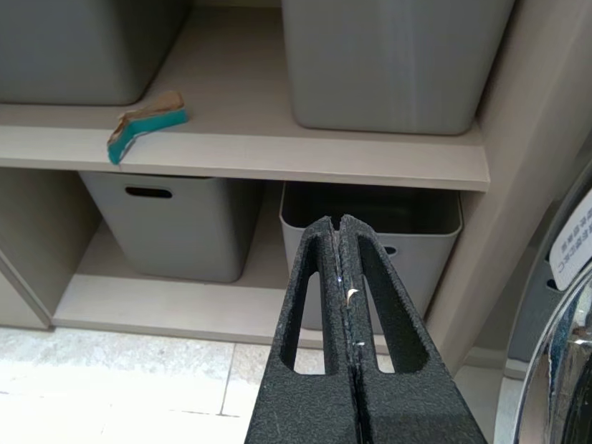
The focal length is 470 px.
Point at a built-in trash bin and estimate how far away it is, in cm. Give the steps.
Location: (180, 219)
Edge pixels: (106, 221), (253, 232)
Span in pixels = sqrt((253 - 106)^2 + (232 - 221)^2) = 147 px
Real span: about 27.4 cm
Distance = focal length * real span / span in pixels = 470 * 27.4 / 147 = 87.6 cm
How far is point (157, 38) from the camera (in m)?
0.703
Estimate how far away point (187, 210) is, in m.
0.781
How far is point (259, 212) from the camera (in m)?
1.040
